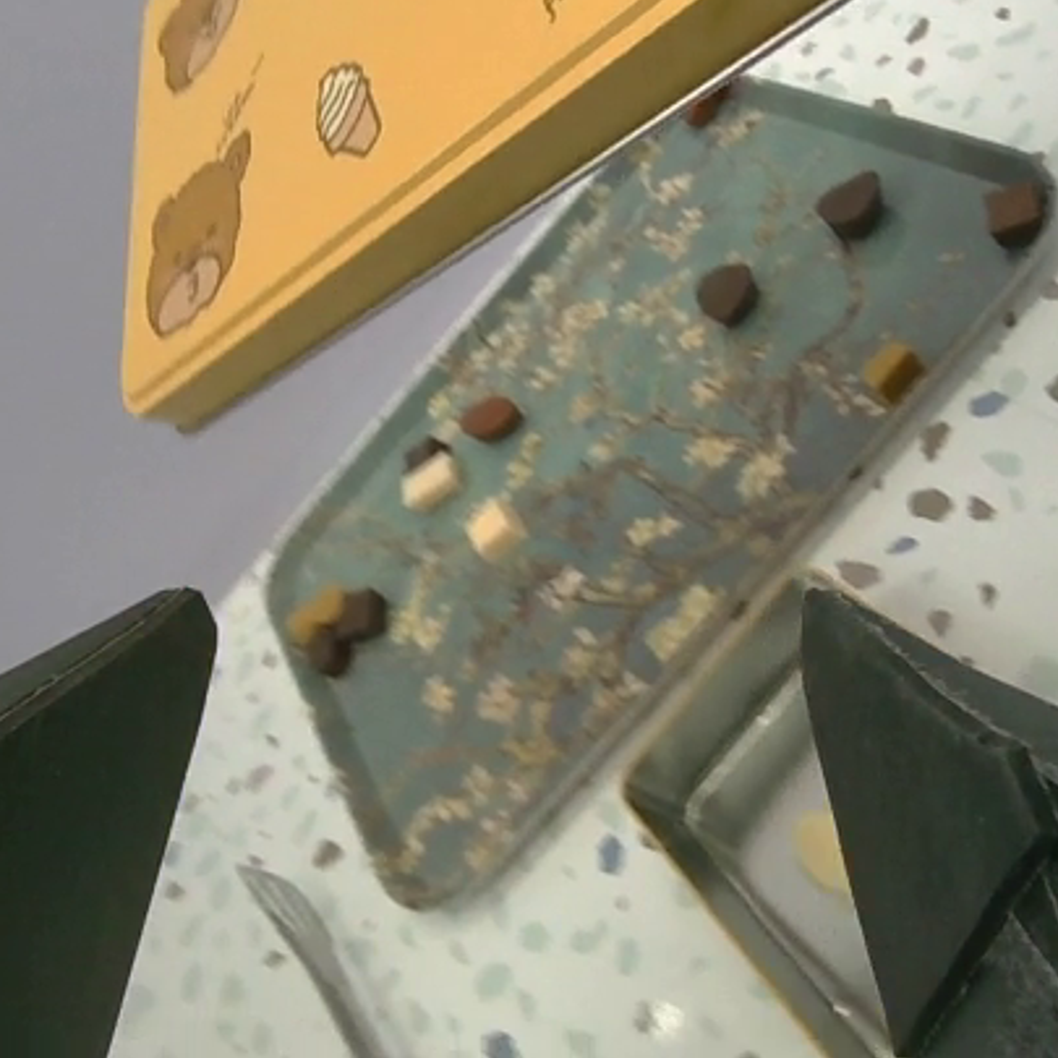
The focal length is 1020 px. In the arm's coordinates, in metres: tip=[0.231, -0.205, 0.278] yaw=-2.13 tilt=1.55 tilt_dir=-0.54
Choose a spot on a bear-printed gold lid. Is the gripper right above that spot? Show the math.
Bear-printed gold lid: pixel (432, 3)
Where the gripper would land: (1042, 968)
Error right in the image ≈ 0.026 m (measured parallel to the ground, though from here the point appears left of the landing spot)
Error up in the image ≈ 0.068 m
Image right, in the arm's axes = (cos(yaw), sin(yaw)) = (cos(-2.13), sin(-2.13)) = (-0.531, -0.848)
Image up, in the arm's axes = (-sin(yaw), cos(yaw)) = (0.848, -0.531)
Move = error right · image right + error up · image up = 0.026 · (-0.531, -0.848) + 0.068 · (0.848, -0.531) = (0.044, -0.058) m
Goal = tip + move = (0.231, -0.205) + (0.044, -0.058) = (0.275, -0.263) m
Length of the move = √(0.044² + (-0.058)²) = 0.073 m
Lined up (within 0.02 m)? 0.073 ≥ 0.02, so no
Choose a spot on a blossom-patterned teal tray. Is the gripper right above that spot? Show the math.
Blossom-patterned teal tray: pixel (683, 448)
Where the gripper would land: (1042, 968)
Error right in the image ≈ -0.097 m
Error up in the image ≈ 0.249 m
Image right, in the arm's axes = (cos(yaw), sin(yaw)) = (cos(-2.13), sin(-2.13)) = (-0.531, -0.848)
Image up, in the arm's axes = (-sin(yaw), cos(yaw)) = (0.848, -0.531)
Move = error right · image right + error up · image up = -0.097 · (-0.531, -0.848) + 0.249 · (0.848, -0.531) = (0.263, -0.050) m
Goal = tip + move = (0.231, -0.205) + (0.263, -0.050) = (0.494, -0.255) m
Length of the move = √(0.263² + (-0.050)²) = 0.268 m
Lined up (within 0.02 m)? 0.268 ≥ 0.02, so no
